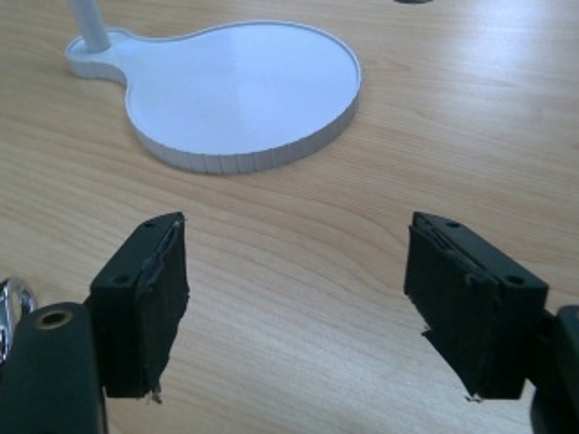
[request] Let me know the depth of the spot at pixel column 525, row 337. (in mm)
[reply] Around 72 millimeters.
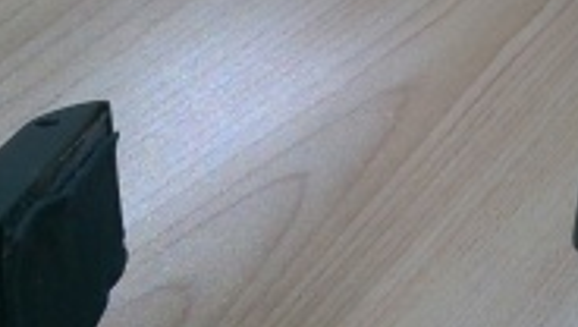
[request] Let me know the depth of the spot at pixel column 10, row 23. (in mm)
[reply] Around 173 millimeters.
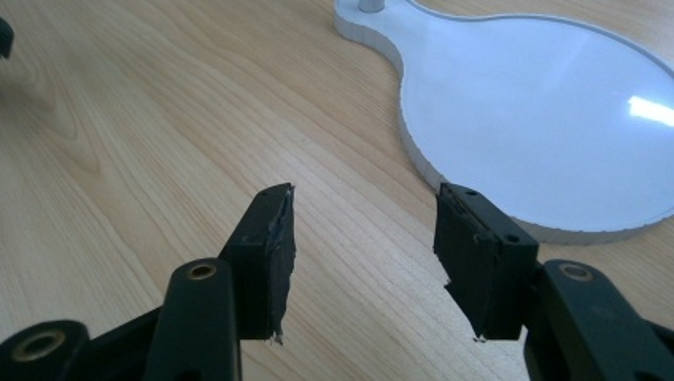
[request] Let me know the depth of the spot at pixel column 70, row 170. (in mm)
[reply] Around 220 millimeters.
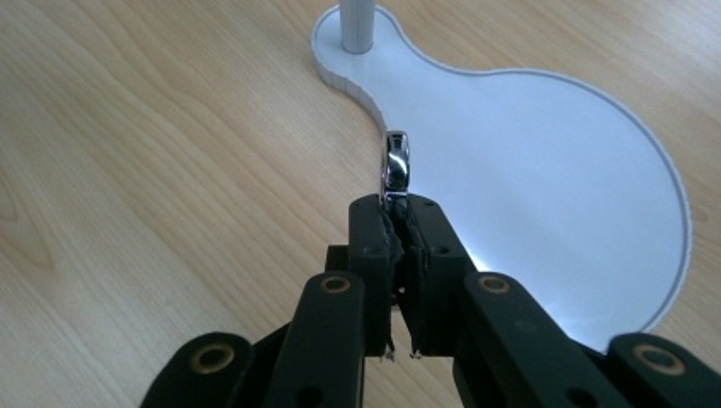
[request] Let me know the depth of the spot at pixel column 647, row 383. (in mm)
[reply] Around 51 millimeters.
